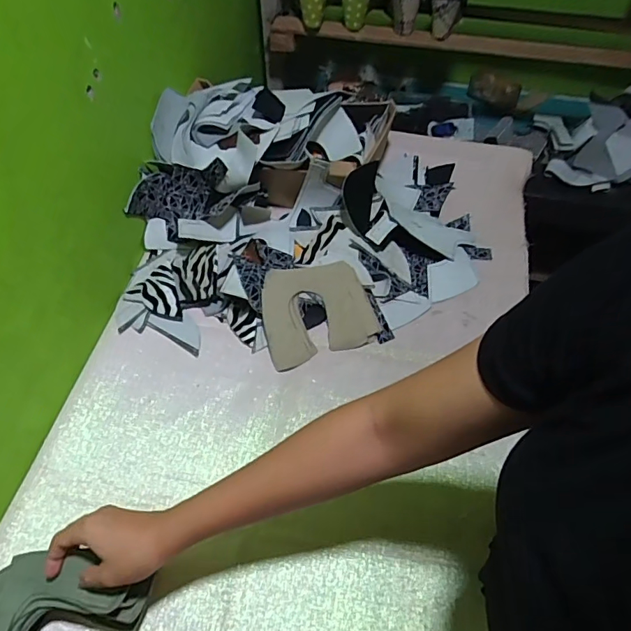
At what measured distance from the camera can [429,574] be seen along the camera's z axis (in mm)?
534

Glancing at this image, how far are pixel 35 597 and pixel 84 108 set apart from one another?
20.88 inches

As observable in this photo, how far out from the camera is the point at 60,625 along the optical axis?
19.64 inches

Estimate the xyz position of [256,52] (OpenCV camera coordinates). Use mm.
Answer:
(-157, -700, 1309)

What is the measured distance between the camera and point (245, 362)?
0.68 m

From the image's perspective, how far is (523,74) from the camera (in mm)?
1303

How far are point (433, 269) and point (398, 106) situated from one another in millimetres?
625

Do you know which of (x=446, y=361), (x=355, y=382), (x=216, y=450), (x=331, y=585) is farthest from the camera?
(x=355, y=382)

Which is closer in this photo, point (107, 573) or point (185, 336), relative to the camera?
point (107, 573)

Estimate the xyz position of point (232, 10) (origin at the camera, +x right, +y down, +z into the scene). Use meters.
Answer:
(-0.196, -0.724, 1.169)

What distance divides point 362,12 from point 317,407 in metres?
0.82

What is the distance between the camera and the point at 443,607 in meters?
0.52

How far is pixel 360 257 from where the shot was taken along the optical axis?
2.456 ft

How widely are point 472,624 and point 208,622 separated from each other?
0.27 metres

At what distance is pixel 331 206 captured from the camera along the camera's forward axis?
2.645 feet

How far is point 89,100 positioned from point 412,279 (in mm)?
500

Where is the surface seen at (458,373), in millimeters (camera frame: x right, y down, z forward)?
(100, 41, 347)

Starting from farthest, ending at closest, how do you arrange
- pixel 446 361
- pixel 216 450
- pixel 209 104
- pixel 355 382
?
pixel 209 104 > pixel 355 382 > pixel 216 450 > pixel 446 361

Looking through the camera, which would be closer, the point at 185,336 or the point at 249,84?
the point at 185,336

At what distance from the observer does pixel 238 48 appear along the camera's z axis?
1.26m

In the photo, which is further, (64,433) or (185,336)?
(185,336)

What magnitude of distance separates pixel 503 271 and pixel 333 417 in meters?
0.50

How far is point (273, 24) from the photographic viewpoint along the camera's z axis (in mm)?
1022
